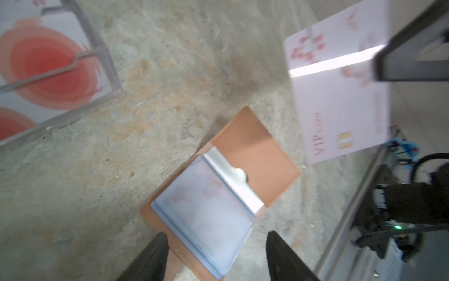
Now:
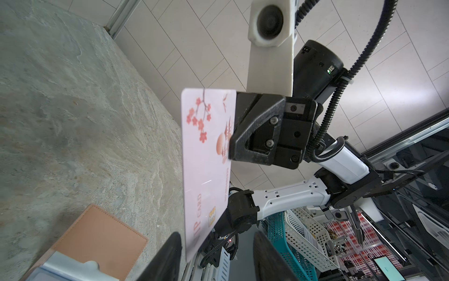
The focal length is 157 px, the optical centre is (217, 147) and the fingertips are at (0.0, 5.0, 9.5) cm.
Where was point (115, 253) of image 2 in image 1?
[262, 173]
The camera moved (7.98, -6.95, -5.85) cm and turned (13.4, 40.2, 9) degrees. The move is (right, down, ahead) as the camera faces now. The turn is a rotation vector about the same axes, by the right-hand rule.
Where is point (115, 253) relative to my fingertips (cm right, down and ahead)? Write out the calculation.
Match in image 1: (262, 173)
Lens distortion: small
With the camera's turn undone = (262, 173) rotated by (-13.4, -40.2, -9) degrees = (153, 218)
Shift in x = 153 - 115 = 38 px
Pixels from centre = 153 - 217 = -64 px
Depth = (focal length * move right - pixels from centre * move ahead) / shift = (157 * 7.98 - (-64) * (-5.85)) / 38 = (1252.86 - 374.4) / 38 = 878.46 / 38 = 23.1 cm
Right of the camera ≈ -15.1 cm
Down from the camera ≈ 14.6 cm
Offset = (right, down, depth) - fingertips = (-15.1, 14.6, 23.1) - (0.0, 5.0, 9.5) = (-15.1, 9.6, 13.6) cm
If I closed now, would that point be between the fingertips? no
